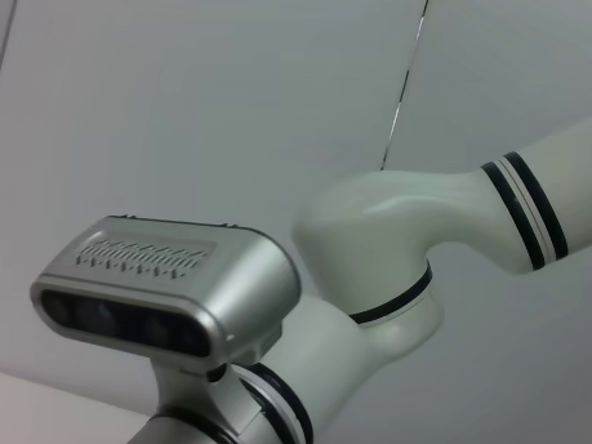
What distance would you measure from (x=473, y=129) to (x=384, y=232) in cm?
36.1

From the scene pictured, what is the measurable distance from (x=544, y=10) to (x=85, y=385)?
0.559 m

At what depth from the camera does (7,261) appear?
76.5cm

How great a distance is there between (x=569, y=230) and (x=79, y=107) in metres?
0.509

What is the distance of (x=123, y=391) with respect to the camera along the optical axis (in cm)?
77.3

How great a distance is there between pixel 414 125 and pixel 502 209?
0.349 meters

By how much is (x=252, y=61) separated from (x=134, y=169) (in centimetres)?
15.5

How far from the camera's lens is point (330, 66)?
0.751 m

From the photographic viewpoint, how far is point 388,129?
751 millimetres

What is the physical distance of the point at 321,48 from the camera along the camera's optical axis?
0.750 m

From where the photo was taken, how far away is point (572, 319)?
730 millimetres

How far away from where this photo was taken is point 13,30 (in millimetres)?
753

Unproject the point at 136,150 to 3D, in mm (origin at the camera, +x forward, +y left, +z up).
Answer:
(759, 156, 70)

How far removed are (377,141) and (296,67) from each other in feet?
0.346

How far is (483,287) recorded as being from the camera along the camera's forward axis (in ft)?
2.420

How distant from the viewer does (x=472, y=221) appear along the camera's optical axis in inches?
16.20

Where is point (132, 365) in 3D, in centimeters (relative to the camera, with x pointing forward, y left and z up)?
(77.1, 16.1, -14.1)

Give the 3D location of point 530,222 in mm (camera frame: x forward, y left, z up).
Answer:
(404, -119, 0)
